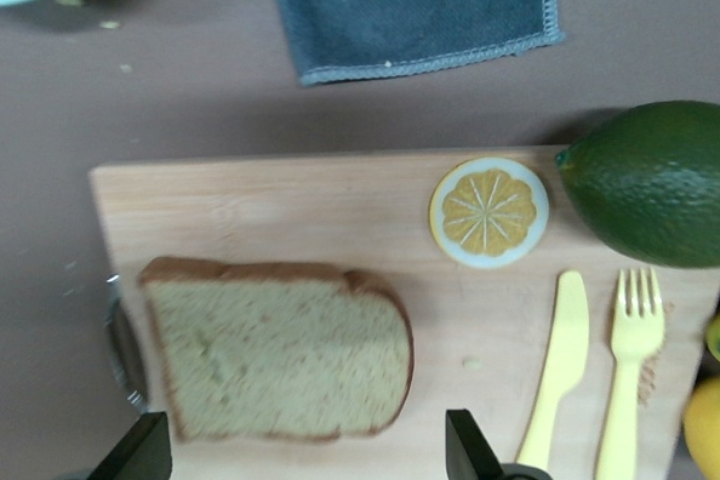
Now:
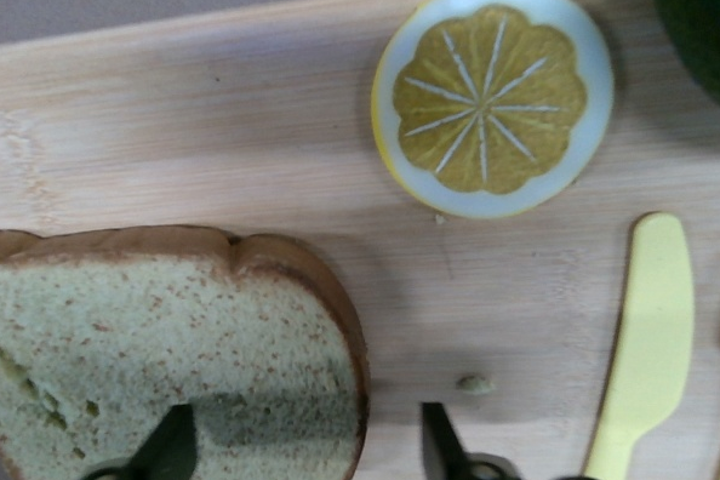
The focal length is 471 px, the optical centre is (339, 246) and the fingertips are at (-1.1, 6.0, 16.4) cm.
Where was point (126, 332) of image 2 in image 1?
[279, 323]
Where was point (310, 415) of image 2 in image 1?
[378, 376]
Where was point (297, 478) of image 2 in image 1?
[364, 417]
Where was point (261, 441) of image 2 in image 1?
[346, 393]
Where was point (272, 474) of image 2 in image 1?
[349, 415]
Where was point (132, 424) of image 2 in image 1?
[267, 381]
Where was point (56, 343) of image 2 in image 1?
[234, 328]
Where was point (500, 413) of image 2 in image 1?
[484, 383]
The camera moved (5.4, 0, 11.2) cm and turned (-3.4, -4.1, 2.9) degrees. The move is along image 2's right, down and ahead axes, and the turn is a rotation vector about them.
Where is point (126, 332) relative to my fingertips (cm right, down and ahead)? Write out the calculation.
Same point in image 1: (279, 323)
Lens distortion: small
Without the rotation = (279, 323) rotated by (3.4, 4.1, -2.9) degrees = (317, 296)
Shift in x = 317 - 126 = 191 px
Pixels from centre = 317 - 339 = -22 px
Depth = (focal length * move right - pixels from centre * move ahead) / shift = (471 * 5.4 - (-22) * 11.2) / 191 = (2543.4 - (-246.4)) / 191 = 2789.8 / 191 = 14.6 cm
Right of the camera = (x - centre x) * depth / focal length = (126 - 339) * 14.6 / 471 = -6.6 cm
Down from the camera = (y - centre y) * depth / focal length = (332 - 246) * 14.6 / 471 = 2.7 cm
Offset = (right, down, depth) - fingertips = (-6.6, 2.7, 14.6) - (-1.1, 6.0, 16.4) = (-5.5, -3.3, -1.8) cm
Between the fingers? no
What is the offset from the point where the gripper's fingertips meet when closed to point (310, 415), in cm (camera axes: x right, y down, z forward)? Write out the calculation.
Same point in image 1: (378, 376)
Lens distortion: small
Without the rotation = (378, 376) rotated by (3.4, 4.1, -2.9) degrees = (417, 344)
Shift in x = 417 - 310 = 107 px
Pixels from centre = 417 - 339 = 78 px
Depth = (focal length * move right - pixels from centre * move ahead) / shift = (471 * 5.4 - 78 * 11.2) / 107 = (2543.4 - 873.6) / 107 = 1669.8 / 107 = 15.6 cm
Right of the camera = (x - centre x) * depth / focal length = (310 - 339) * 15.6 / 471 = -1.0 cm
Down from the camera = (y - centre y) * depth / focal length = (415 - 246) * 15.6 / 471 = 5.6 cm
Offset = (right, down, depth) - fingertips = (-1.0, 5.6, 15.6) - (-1.1, 6.0, 16.4) = (0.1, -0.4, -0.8) cm
Between the fingers? yes
